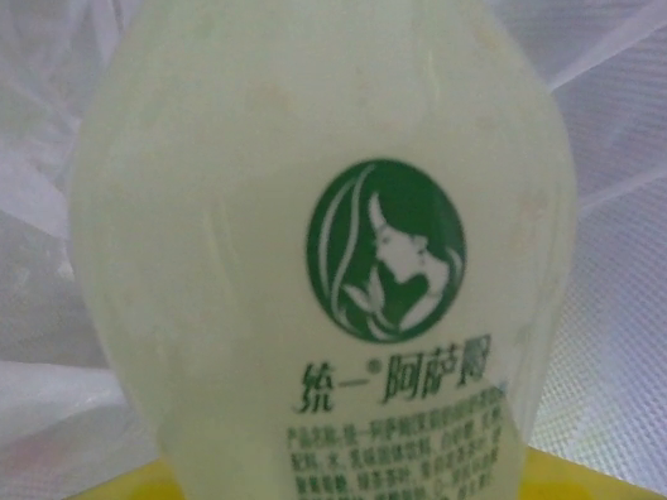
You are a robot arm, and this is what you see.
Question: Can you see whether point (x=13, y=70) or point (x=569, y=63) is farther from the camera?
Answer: point (x=569, y=63)

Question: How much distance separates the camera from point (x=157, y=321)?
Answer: approximately 2.4 inches

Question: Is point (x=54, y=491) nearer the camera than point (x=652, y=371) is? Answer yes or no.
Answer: yes

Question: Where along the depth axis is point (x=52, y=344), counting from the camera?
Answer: approximately 12.7 inches

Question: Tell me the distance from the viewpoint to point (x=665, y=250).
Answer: approximately 14.1 inches

